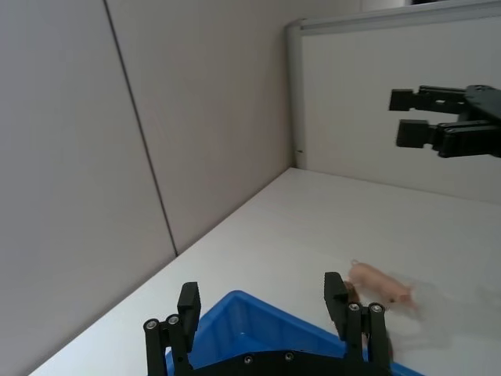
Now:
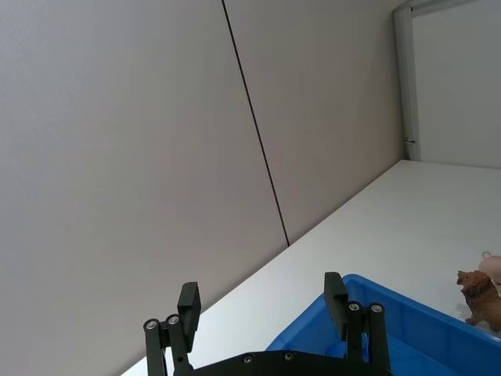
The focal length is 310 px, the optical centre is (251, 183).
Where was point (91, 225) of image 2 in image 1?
out of view
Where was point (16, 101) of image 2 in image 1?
out of view
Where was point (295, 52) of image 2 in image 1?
[188, 52]
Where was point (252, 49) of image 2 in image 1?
[138, 42]
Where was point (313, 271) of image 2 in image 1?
[200, 284]
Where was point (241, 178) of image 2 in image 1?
[121, 186]
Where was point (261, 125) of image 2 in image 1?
[147, 128]
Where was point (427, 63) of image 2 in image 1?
[314, 80]
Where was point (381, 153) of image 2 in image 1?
[272, 160]
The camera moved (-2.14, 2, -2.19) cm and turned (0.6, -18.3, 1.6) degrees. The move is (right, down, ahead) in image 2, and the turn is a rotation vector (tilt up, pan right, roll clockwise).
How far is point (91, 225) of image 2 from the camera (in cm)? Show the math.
Same point in image 1: out of view, so can't triangulate
Depth ≈ 37.1 cm
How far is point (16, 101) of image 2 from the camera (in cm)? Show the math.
Same point in image 1: out of view, so can't triangulate
Depth ≈ 31.0 cm
